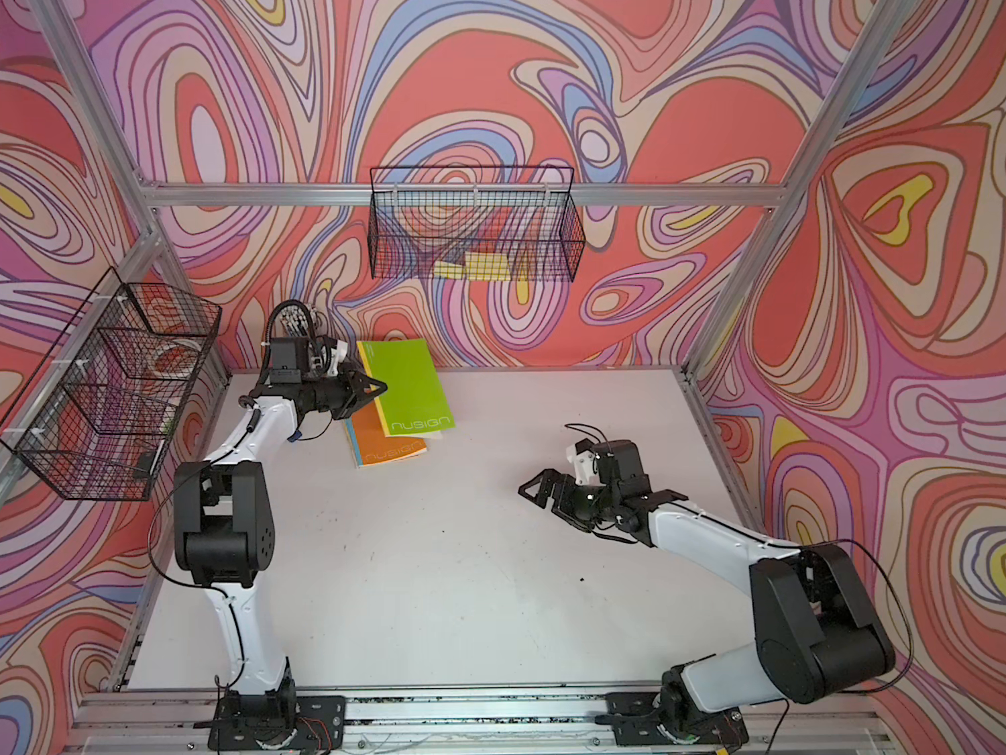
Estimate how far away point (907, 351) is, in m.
0.696
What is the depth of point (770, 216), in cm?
93.5
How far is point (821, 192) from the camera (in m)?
0.856
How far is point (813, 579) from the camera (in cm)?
49.6
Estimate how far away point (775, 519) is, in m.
0.975
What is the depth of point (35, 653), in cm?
68.8
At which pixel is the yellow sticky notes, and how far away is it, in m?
(493, 267), 0.838 m
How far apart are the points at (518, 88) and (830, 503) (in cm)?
86.7
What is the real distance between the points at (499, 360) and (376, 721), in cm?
82.3
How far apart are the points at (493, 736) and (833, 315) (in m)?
0.874
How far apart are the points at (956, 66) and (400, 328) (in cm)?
95.6
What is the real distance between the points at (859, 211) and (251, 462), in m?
0.979
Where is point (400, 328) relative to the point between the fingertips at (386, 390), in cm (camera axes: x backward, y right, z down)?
-24.7, 0.7, -16.0
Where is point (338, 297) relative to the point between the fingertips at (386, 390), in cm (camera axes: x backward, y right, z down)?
-17.5, -12.5, -21.6
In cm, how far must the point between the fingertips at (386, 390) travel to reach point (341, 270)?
31.6
